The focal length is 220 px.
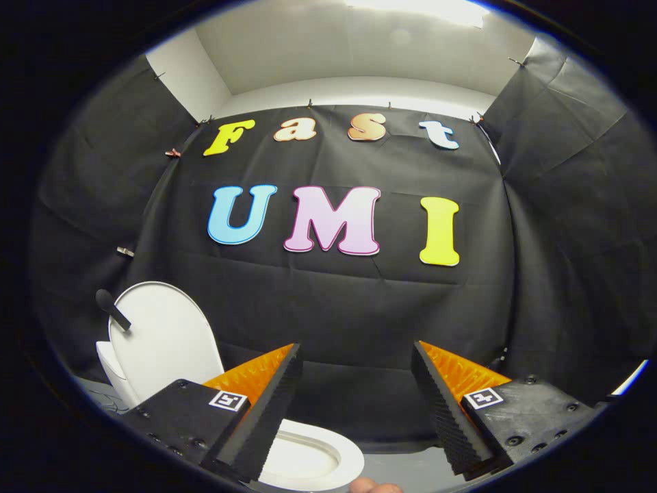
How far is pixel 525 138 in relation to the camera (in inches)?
24.15

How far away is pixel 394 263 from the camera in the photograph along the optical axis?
0.776 metres

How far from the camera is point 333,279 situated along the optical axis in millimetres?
776

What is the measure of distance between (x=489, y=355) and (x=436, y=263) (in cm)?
51.5

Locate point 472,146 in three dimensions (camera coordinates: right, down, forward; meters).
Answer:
(0.767, -0.652, 0.937)

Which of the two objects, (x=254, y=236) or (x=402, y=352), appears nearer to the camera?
(x=402, y=352)

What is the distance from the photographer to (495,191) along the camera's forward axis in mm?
826

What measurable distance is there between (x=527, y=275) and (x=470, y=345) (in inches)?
16.10

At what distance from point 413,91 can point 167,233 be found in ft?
6.223

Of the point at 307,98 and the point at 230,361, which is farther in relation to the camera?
the point at 307,98

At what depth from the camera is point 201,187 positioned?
3.404 feet

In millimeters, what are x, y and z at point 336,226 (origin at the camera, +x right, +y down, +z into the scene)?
(29, -85, 850)

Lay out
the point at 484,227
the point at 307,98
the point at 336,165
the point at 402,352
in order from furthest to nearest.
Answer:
the point at 307,98 → the point at 336,165 → the point at 484,227 → the point at 402,352

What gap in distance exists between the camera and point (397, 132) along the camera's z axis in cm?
100.8

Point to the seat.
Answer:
[315,459]

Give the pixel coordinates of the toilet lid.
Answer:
(165, 339)

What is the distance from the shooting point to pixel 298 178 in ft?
3.160

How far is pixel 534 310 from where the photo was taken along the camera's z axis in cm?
55.2

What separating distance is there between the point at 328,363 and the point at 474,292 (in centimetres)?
62.0
